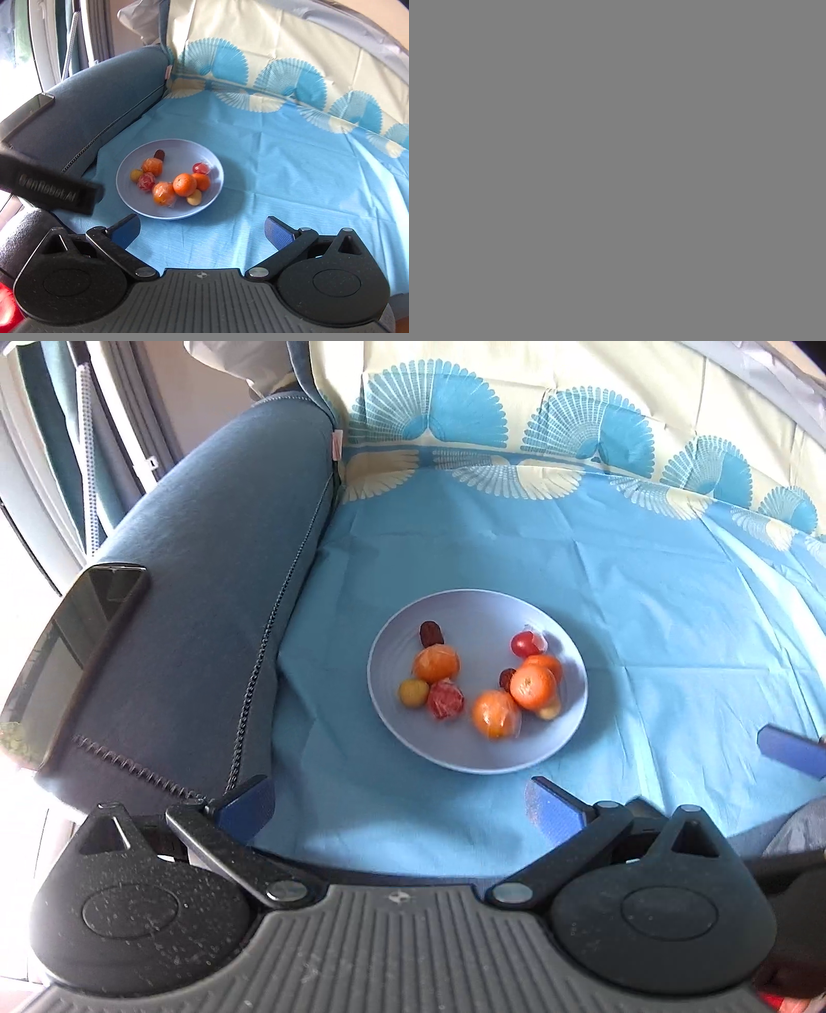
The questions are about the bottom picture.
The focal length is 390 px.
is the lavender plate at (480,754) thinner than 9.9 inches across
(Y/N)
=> Y.
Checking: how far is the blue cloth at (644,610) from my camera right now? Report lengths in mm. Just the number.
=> 398
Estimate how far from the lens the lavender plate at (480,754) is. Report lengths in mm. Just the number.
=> 299
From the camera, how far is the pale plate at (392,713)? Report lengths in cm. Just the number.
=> 31.4
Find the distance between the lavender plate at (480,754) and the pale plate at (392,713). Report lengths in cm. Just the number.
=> 7.8
